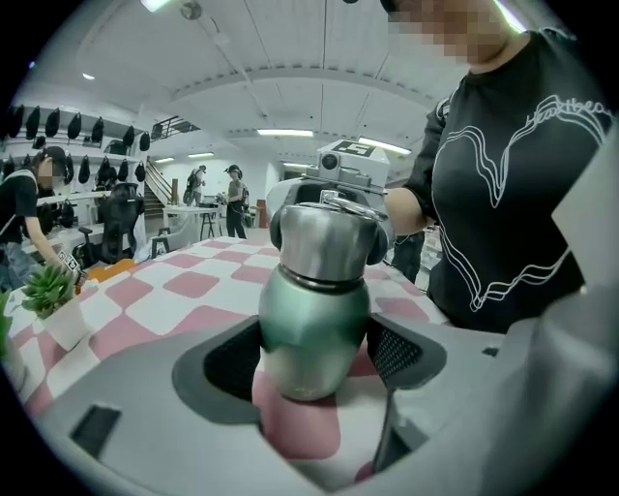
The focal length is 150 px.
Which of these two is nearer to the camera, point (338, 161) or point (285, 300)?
point (285, 300)

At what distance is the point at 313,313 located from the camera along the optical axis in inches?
2.46

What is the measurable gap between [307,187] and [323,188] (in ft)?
0.06

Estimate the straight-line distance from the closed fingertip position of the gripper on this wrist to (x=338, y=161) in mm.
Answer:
160

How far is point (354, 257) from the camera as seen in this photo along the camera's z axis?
72 millimetres

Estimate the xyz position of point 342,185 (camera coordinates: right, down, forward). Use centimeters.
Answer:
(3.4, -6.8, 15.4)

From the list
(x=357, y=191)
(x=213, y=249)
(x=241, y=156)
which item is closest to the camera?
(x=357, y=191)

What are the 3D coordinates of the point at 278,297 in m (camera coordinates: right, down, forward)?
(-0.016, 0.025, 0.066)

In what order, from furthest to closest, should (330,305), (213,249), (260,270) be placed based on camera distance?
(213,249) > (260,270) > (330,305)

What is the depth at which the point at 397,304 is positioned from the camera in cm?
22.0

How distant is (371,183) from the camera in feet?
0.53

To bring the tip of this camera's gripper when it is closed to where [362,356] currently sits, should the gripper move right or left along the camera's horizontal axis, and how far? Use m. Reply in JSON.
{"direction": "right", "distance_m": 0.044}

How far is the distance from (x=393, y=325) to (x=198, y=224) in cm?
341.9

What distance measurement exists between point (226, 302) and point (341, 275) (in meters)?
0.18

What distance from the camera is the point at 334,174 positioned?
15.5 centimetres

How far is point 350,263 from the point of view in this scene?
0.07 m

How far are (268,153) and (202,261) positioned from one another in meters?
5.19

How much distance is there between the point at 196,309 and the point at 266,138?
458.5 cm

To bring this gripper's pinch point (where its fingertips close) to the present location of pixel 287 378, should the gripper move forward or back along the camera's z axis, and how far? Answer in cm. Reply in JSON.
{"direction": "back", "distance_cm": 4.1}

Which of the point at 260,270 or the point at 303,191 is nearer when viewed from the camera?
the point at 303,191

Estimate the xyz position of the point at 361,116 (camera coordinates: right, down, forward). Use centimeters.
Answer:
(95.6, -252.3, 221.6)

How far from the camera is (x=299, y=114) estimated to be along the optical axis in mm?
2416

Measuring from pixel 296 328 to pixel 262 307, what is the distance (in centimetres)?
2.2

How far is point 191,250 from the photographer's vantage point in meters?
0.32

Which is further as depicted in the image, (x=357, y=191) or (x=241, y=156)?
(x=241, y=156)

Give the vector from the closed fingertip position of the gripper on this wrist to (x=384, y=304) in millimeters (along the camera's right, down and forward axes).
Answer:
(112, 44, 109)

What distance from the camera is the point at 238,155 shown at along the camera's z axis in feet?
13.54
